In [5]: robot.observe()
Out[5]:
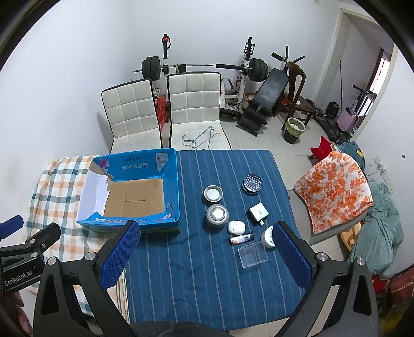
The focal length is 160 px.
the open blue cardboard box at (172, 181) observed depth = 502 millimeters.
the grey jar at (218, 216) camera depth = 477 millimeters.
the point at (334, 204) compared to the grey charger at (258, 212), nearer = The grey charger at (258, 212).
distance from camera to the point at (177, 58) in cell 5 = 1638 millimeters.
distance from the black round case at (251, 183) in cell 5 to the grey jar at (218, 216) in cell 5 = 193 millimeters.
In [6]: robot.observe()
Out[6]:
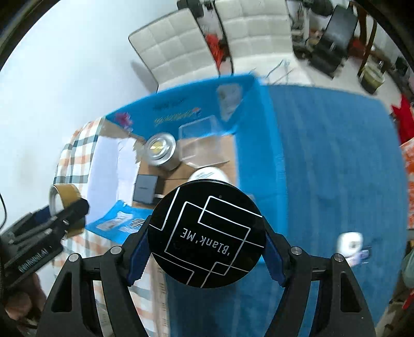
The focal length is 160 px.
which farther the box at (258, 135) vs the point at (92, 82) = The point at (92, 82).
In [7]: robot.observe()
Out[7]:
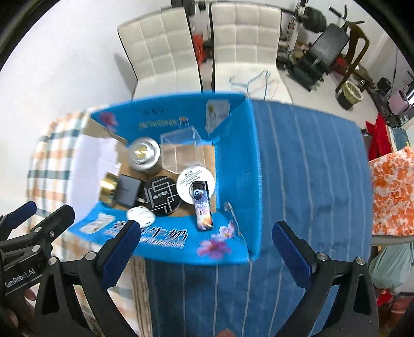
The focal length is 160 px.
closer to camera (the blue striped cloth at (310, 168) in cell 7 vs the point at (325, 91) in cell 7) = The blue striped cloth at (310, 168) in cell 7.
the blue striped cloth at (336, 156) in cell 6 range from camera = 237 millimeters.
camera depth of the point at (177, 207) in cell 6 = 92 millimeters.
